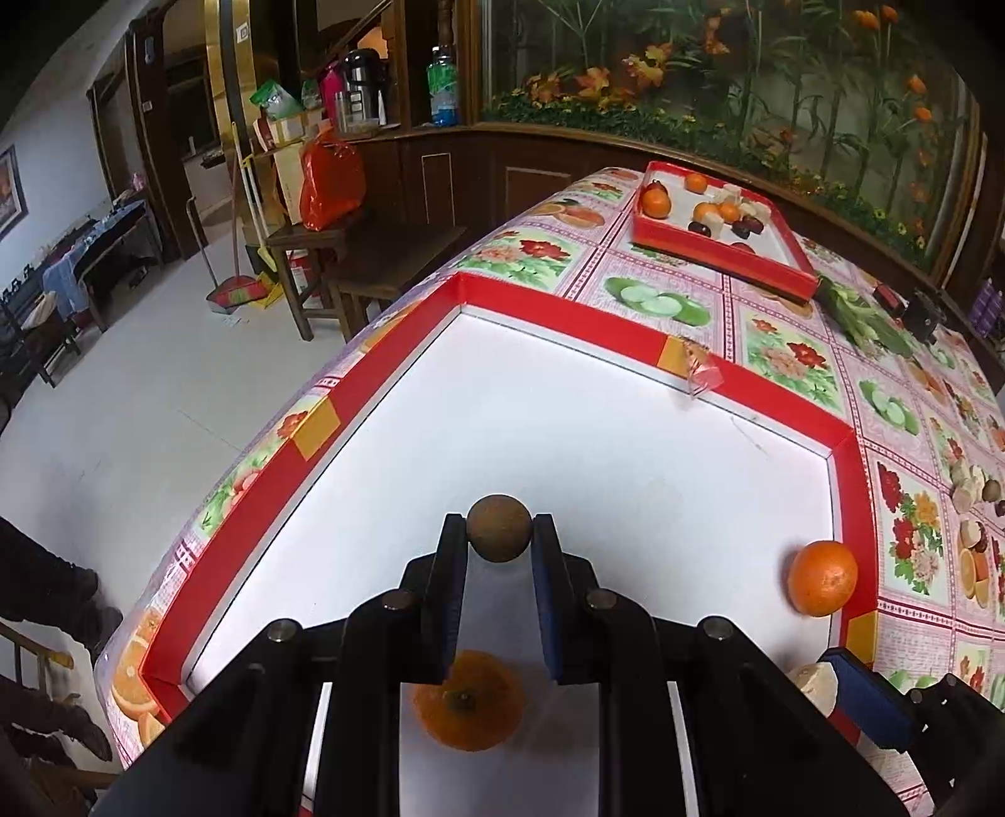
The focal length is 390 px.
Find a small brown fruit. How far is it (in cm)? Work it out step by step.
Position in the image: (497, 520)
Endpoints: (499, 494), (499, 562)
Size in the image = 562 − 494 = 68 px
Real size ≈ 2.1 cm
Depth = focal length × real size / size in the image = 390 × 2.1 / 68 = 12.0 cm
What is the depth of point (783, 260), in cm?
33.7
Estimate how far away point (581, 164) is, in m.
1.002
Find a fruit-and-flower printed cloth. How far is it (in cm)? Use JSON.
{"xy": [692, 299], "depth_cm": 27.5}
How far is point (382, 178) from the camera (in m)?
1.111
